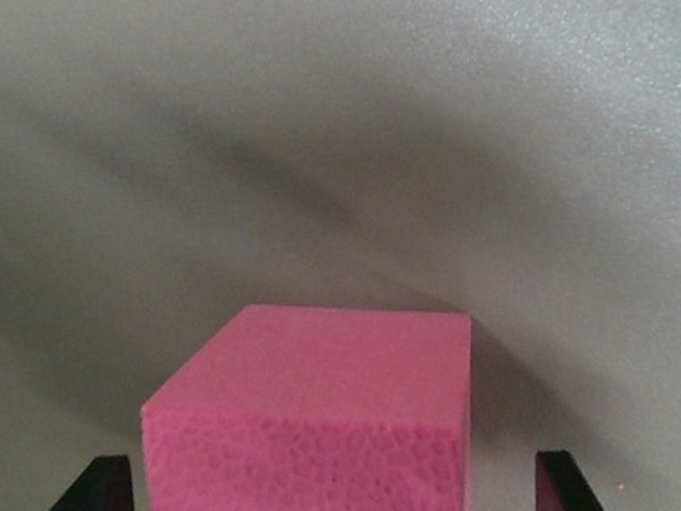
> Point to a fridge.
I don't see a fridge.
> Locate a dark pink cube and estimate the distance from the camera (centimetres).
(315, 471), 12cm
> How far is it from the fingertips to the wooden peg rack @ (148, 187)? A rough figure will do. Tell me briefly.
No wooden peg rack in view, so I can't say.
